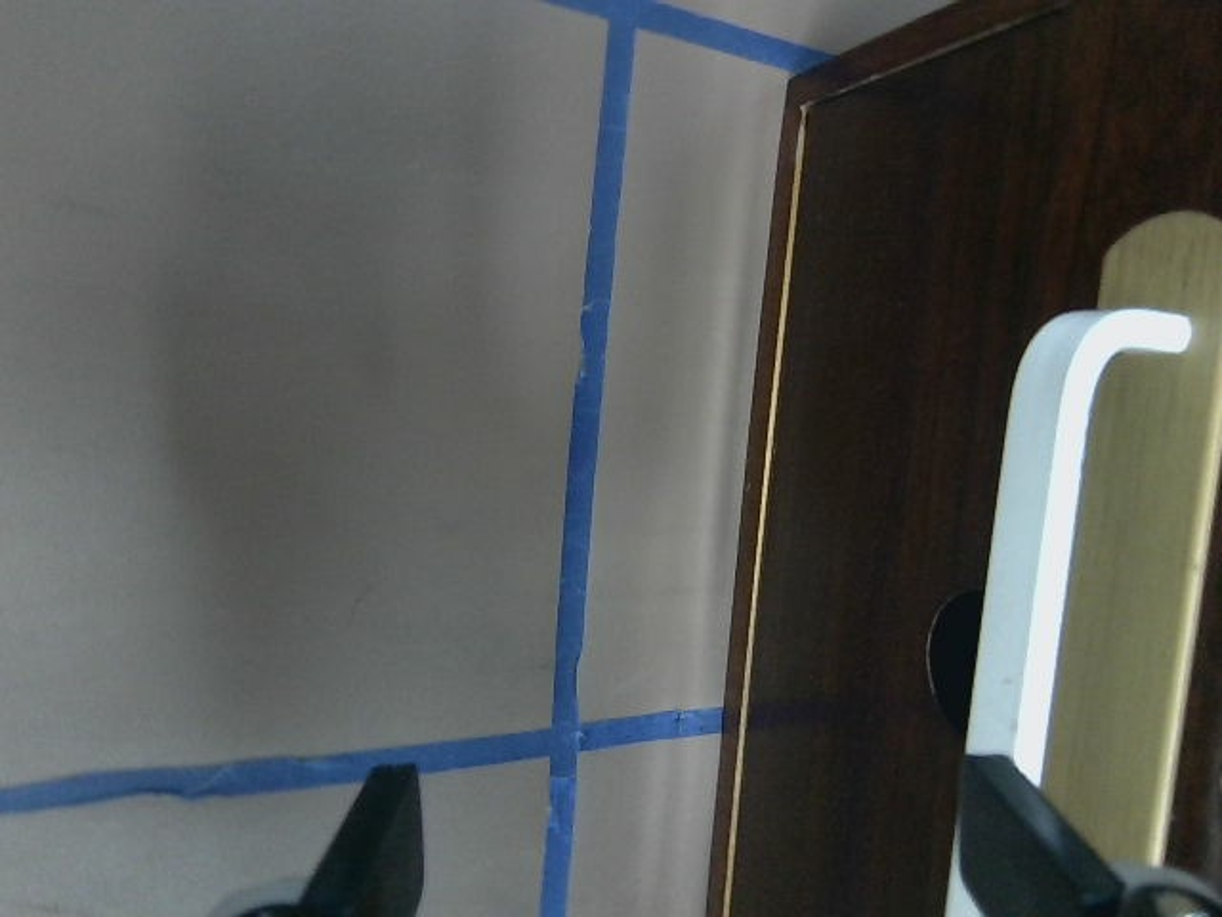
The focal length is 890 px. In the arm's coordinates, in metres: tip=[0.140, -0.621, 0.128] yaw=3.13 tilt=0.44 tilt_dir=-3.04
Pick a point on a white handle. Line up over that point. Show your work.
White handle: at (1039, 574)
Going straight down, the gripper lands at: (473, 617)
Error right in the image ≈ 0.064 m
Error up in the image ≈ 0.035 m
Image right, in the arm's axes = (cos(yaw), sin(yaw)) = (cos(3.13), sin(3.13)) = (-1.000, 0.012)
Image up, in the arm's axes = (-sin(yaw), cos(yaw)) = (-0.012, -1.000)
Move = error right × image right + error up × image up = 0.064 × (-1.000, 0.012) + 0.035 × (-0.012, -1.000) = (-0.064, -0.034) m
New position = tip + move = (0.140, -0.621) + (-0.064, -0.034) = (0.076, -0.655) m
Length of the move = √((-0.064)² + (-0.034)²) = 0.072 m
Lined up before the move (within 0.02 m)? 0.072 ≥ 0.02, so no
